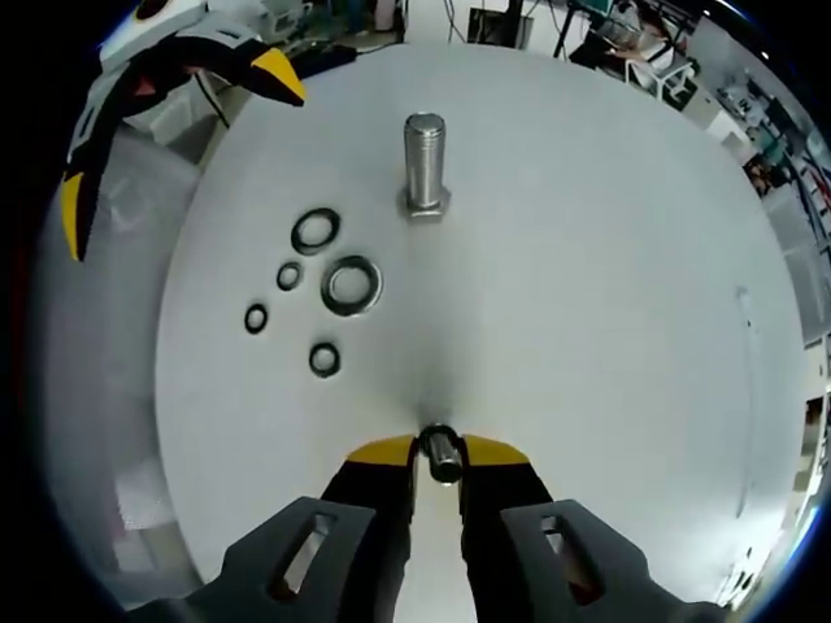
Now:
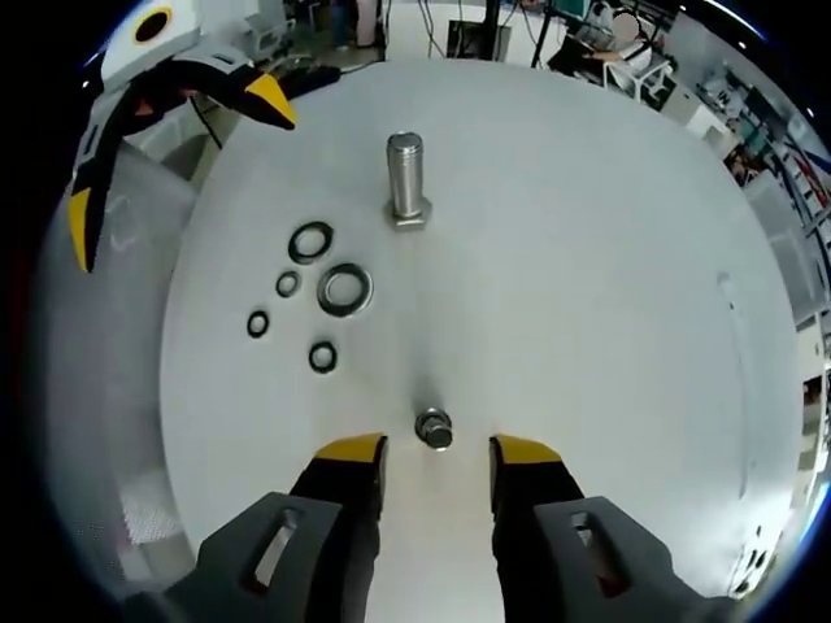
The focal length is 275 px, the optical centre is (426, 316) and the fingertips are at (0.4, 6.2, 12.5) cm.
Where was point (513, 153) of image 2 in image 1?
[537, 145]
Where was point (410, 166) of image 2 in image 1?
[431, 151]
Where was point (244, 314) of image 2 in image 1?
[242, 307]
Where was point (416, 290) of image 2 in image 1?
[429, 288]
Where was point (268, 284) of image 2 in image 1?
[268, 276]
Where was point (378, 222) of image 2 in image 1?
[391, 212]
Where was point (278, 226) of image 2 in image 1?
[282, 211]
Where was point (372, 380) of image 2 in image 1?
[376, 387]
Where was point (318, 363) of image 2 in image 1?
[318, 366]
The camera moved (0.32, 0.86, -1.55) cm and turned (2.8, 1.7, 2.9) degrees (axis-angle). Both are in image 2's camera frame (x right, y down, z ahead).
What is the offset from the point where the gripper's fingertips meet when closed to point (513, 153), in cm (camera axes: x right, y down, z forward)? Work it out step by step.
In image 1: (537, 145)
Lens distortion: too large to triangulate
Depth ≈ 21.4 cm
Right of the camera ≈ 8.0 cm
Down from the camera ≈ -15.2 cm
Offset = (right, down, depth) − fingertips = (8.0, -15.2, 21.4) − (0.4, 6.2, 12.5) = (7.6, -21.4, 8.9) cm
Between the fingers? no
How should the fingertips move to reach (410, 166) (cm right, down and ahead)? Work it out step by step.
In image 1: (431, 151)
Lens distortion: too large to triangulate
Depth ≈ 13.3 cm
Right of the camera ≈ -0.9 cm
Down from the camera ≈ -8.1 cm
Offset = (right, down, depth) − fingertips = (-0.9, -8.1, 13.3) − (0.4, 6.2, 12.5) = (-1.3, -14.3, 0.8) cm
Between the fingers? no
